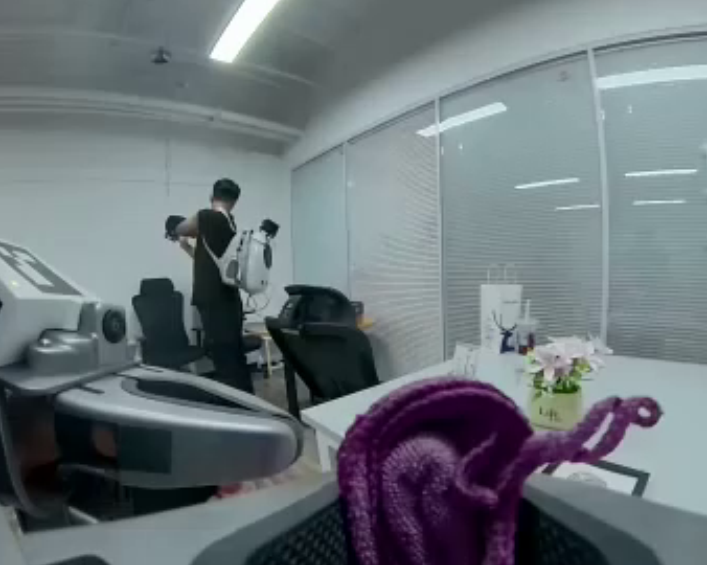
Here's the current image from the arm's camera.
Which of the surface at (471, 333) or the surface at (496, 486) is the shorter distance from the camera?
surface at (496, 486)
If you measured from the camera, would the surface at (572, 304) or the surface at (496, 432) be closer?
surface at (496, 432)
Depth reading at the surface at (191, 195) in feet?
11.5
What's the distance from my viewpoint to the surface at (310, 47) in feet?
10.8
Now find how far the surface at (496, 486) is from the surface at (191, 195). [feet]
13.2
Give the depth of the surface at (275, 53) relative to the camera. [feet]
10.5
